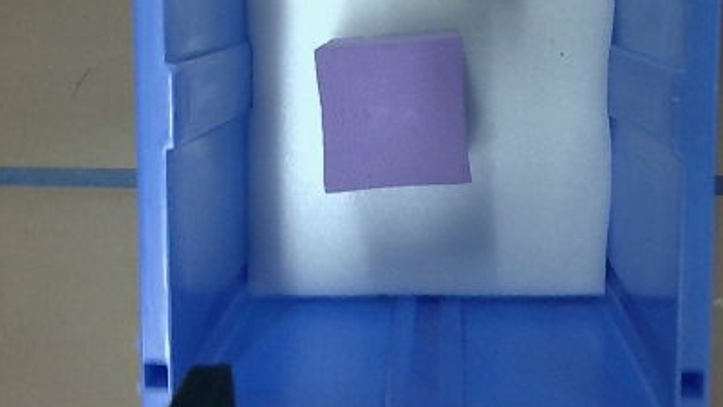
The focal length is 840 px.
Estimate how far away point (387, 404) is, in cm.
31.0
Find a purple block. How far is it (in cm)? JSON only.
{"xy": [391, 93], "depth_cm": 33.3}
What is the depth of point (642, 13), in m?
0.339
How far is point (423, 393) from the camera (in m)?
0.318
